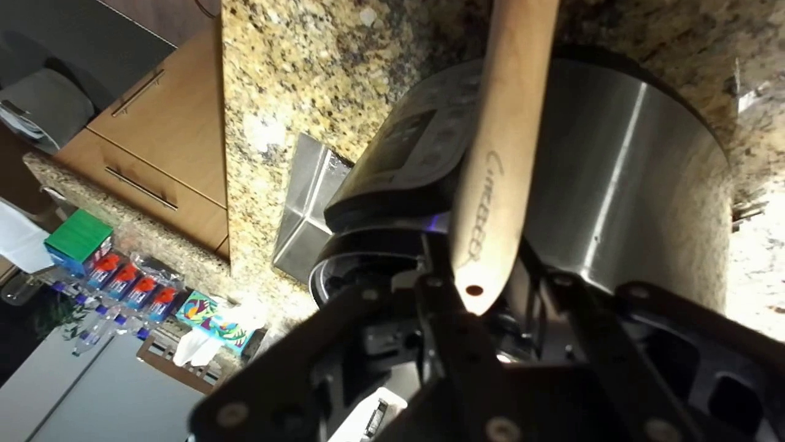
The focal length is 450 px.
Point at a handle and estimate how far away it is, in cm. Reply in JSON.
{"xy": [115, 174], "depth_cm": 115.0}
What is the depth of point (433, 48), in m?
0.340
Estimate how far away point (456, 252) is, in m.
0.152
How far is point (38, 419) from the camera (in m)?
4.254
